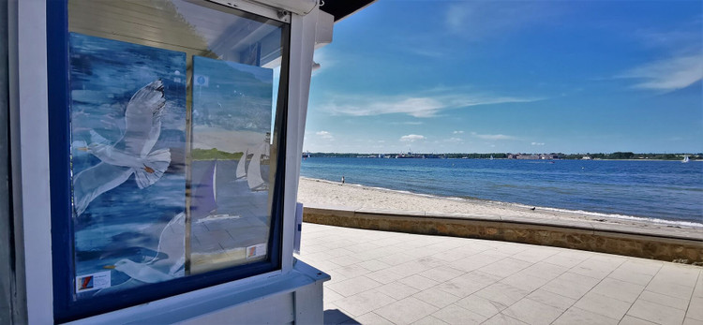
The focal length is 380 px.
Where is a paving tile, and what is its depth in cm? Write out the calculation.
Location: (364, 302)
Edge pixels: (336, 305), (394, 299)
Apparent span = sqrt((394 - 336)^2 + (305 - 299)^2) = 58 px
Actual span: about 58.0 cm
Distance = focal length * actual span / apparent span = 380 * 58.0 / 58 = 380.0 cm
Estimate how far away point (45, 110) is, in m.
1.568
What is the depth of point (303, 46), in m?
2.297
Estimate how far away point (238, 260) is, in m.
2.251
